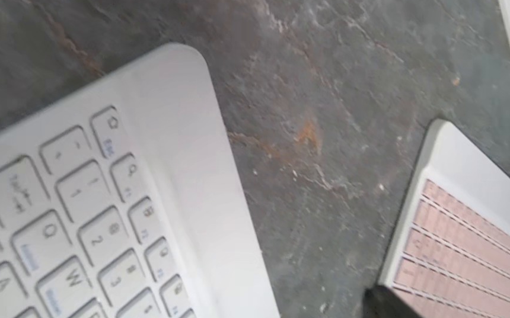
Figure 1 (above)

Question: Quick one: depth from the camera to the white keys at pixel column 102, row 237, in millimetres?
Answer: 130 mm

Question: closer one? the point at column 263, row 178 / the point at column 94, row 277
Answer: The point at column 94, row 277

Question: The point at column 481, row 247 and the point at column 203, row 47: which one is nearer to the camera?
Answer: The point at column 203, row 47

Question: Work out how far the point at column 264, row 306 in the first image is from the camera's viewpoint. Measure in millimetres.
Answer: 199 mm

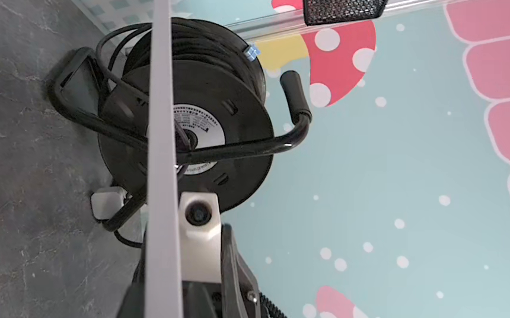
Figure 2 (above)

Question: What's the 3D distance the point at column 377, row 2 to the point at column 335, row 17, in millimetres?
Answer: 49 mm

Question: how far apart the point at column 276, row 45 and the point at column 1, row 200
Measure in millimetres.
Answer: 618 mm

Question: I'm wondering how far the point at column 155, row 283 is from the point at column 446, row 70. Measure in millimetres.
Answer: 828 mm

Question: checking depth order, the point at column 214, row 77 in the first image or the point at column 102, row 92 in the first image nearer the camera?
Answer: The point at column 102, row 92 in the first image

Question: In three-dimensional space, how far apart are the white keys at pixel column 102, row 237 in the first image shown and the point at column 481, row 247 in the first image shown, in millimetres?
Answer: 309 mm

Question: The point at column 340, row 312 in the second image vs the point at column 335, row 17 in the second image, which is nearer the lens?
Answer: The point at column 335, row 17 in the second image

